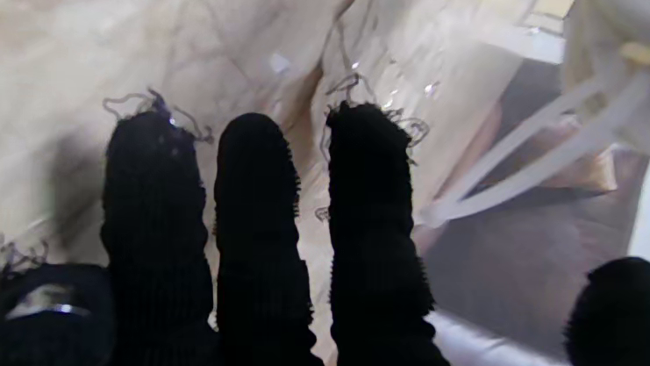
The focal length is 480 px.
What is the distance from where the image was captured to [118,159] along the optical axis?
0.090 m

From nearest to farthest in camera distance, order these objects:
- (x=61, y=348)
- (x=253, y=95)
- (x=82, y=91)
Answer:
(x=61, y=348), (x=82, y=91), (x=253, y=95)

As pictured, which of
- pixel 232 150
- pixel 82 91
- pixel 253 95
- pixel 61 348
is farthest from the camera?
pixel 253 95

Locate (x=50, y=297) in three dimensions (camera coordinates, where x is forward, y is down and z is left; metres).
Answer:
(0.071, 0.019, 0.045)

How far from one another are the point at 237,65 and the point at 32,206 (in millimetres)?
68

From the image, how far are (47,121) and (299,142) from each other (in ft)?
0.387

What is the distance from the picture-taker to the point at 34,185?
8.7 cm

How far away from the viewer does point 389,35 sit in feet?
0.776

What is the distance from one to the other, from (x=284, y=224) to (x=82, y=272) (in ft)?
0.150

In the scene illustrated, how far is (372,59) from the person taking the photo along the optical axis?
0.229 metres

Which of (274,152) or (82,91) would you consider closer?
(82,91)

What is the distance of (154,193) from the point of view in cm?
8.7

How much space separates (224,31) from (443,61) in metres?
0.258

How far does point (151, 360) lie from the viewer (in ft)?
0.253

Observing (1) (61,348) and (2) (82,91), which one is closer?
(1) (61,348)

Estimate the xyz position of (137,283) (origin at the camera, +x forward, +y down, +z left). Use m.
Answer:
(0.081, 0.018, 0.034)

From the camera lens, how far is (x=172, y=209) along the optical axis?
8.8 centimetres

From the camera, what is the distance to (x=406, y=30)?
255 mm

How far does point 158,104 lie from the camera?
11.1cm

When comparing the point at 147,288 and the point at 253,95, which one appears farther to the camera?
the point at 253,95

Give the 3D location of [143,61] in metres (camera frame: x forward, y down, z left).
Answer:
(0.102, -0.027, 0.040)

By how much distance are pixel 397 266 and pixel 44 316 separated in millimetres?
72

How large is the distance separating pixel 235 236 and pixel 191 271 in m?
0.019
